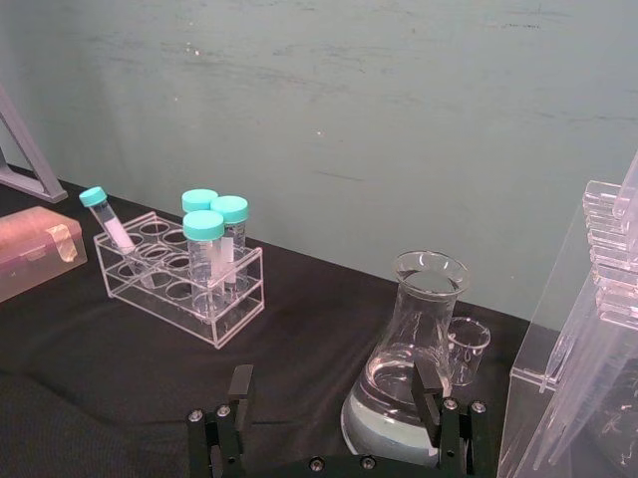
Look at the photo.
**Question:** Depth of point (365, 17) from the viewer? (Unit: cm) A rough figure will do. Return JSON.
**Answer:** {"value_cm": 69}

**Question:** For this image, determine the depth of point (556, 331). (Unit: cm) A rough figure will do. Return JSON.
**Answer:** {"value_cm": 33}

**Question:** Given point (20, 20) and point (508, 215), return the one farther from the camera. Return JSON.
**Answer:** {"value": "point (20, 20)"}

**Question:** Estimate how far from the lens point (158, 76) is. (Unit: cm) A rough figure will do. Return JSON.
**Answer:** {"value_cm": 96}

